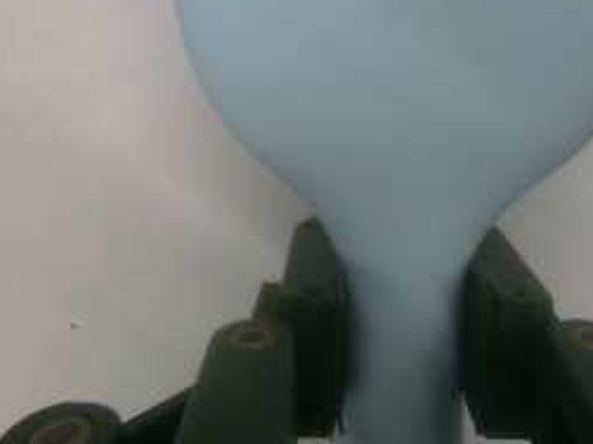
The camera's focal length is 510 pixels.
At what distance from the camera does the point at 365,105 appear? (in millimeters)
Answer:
76
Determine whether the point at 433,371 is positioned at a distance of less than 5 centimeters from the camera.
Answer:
no
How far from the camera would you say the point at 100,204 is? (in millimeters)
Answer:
144
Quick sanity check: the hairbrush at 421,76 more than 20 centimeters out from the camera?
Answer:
no
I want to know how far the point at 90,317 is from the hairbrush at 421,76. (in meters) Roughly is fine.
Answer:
0.11
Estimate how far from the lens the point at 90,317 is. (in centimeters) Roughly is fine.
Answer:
14
